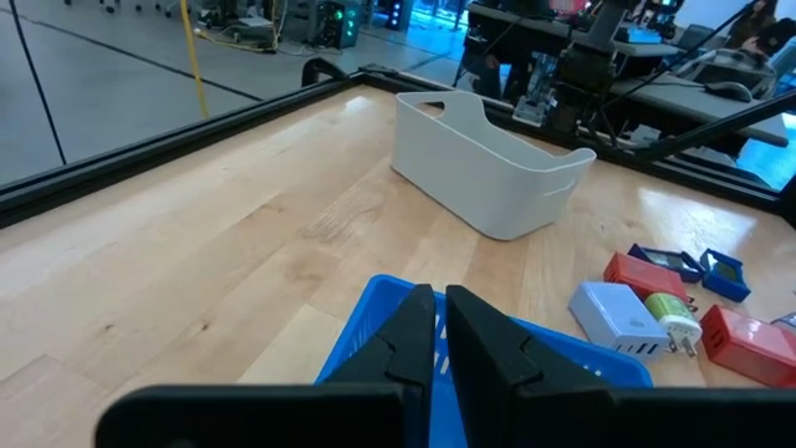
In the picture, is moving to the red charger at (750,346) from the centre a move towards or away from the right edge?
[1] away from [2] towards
[2] towards
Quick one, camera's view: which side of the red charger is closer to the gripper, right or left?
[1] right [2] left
[2] left
